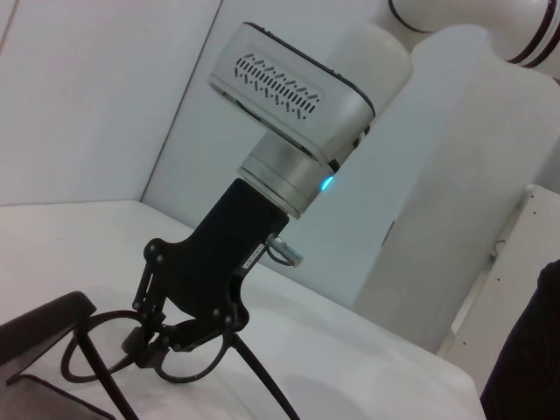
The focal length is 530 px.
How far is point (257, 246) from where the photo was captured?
36.5 centimetres

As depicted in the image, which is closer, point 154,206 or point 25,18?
point 25,18

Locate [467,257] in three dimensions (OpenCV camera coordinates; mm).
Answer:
(685, 160, 1904)

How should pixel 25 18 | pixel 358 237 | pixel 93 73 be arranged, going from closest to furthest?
pixel 25 18 < pixel 93 73 < pixel 358 237

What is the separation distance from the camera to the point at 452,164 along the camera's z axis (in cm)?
187.0

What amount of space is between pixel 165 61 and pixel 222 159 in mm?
179

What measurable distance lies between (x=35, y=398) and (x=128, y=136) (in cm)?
51.9

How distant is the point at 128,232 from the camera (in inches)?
28.27

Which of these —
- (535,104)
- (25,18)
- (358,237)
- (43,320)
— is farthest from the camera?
(535,104)

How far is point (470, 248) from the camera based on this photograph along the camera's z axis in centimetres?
190.0

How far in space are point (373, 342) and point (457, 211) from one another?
1.278m

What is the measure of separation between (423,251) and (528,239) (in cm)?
33.6

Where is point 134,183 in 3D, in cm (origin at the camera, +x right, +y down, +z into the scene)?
(-22.7, -4.8, 86.5)

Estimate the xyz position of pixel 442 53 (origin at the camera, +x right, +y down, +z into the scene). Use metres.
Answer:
(0.250, -0.237, 0.800)

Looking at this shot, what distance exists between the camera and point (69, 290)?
0.485 m

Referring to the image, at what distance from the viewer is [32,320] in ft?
0.816

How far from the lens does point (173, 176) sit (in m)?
0.896

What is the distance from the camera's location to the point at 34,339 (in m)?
0.245

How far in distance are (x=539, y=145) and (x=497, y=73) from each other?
0.290m

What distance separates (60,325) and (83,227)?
0.411 metres

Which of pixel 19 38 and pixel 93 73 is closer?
pixel 19 38

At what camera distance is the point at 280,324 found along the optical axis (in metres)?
0.638

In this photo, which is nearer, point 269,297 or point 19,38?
point 19,38
